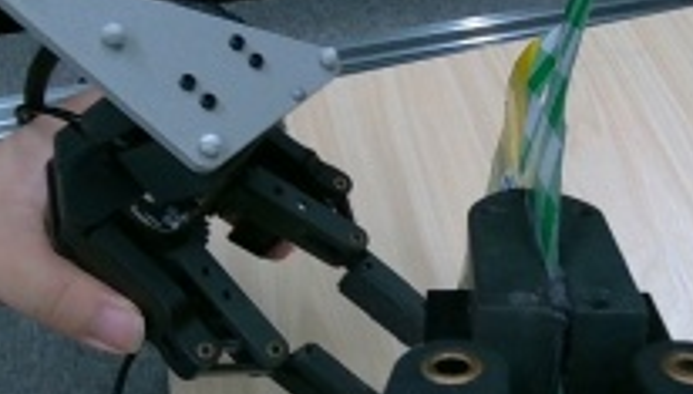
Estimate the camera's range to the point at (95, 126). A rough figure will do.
9 inches or so.
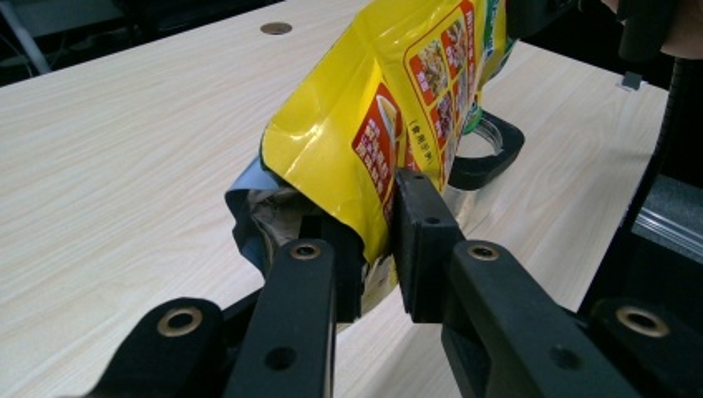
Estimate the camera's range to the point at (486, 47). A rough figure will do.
7 inches or so.
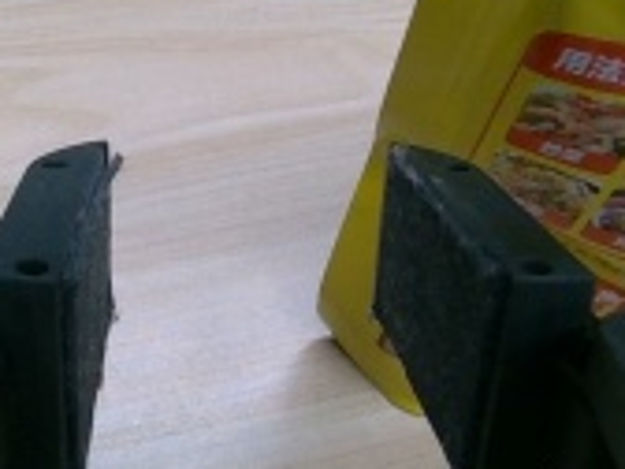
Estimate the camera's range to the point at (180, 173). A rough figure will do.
8 inches or so.
